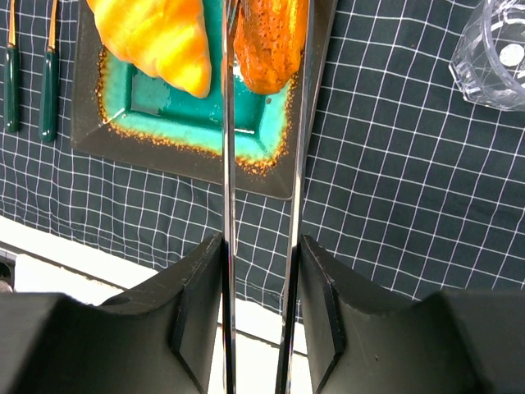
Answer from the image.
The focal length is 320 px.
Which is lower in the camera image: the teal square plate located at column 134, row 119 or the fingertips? the fingertips
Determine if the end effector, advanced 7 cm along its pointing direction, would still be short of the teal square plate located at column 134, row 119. yes
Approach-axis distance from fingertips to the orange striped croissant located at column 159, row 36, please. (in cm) ~14.4 cm
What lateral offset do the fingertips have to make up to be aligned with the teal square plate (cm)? left 10.9 cm
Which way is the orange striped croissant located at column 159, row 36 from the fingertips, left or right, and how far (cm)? left 7.0 cm
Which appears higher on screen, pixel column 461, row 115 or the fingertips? pixel column 461, row 115
